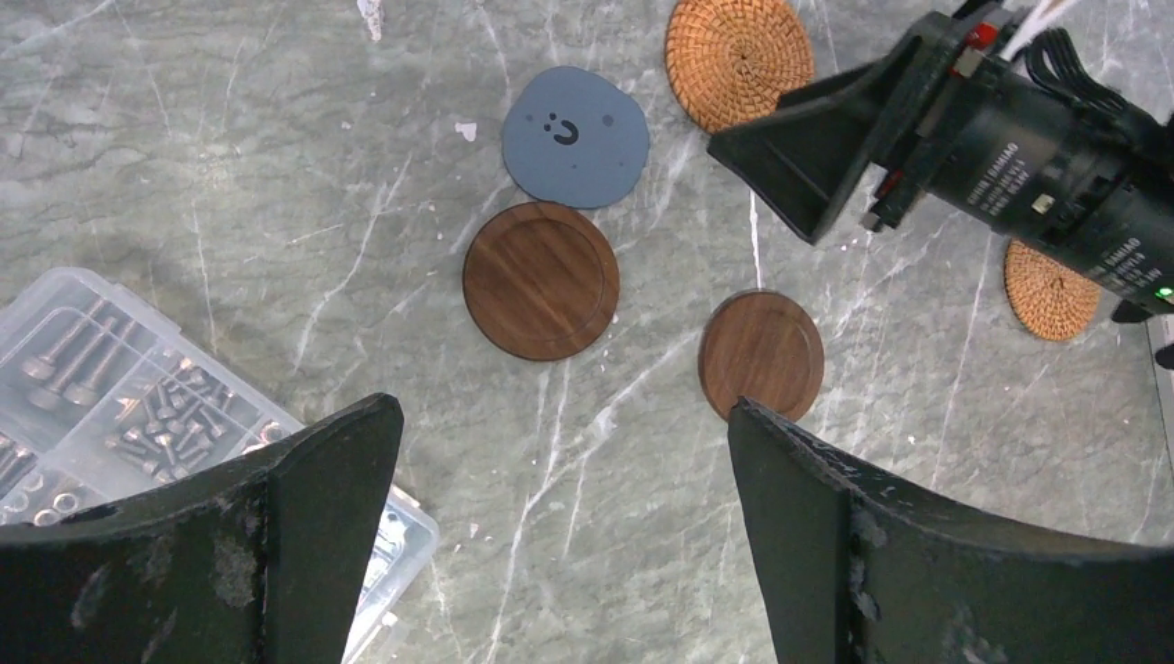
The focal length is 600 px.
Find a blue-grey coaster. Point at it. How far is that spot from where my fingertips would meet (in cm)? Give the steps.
Where the fingertips would meet: pixel (560, 406), depth ≈ 14.9 cm
Blue-grey coaster: pixel (576, 127), depth ≈ 35.0 cm
Ahead = object depth - fingertip depth = 35.0 - 14.9 = 20.1 cm
Right of the fingertips ≈ 0.1 cm
Down from the fingertips ≈ -13.9 cm
Distance = √(ahead² + right² + down²) = √(20.1² + 0.1² + (-13.9)²) = 24.4 cm
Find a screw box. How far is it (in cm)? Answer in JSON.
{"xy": [104, 370], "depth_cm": 27.3}
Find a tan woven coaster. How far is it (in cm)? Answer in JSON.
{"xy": [739, 58], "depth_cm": 38.1}
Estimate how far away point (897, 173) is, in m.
0.277
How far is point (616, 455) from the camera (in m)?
0.357
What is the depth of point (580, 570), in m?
0.349
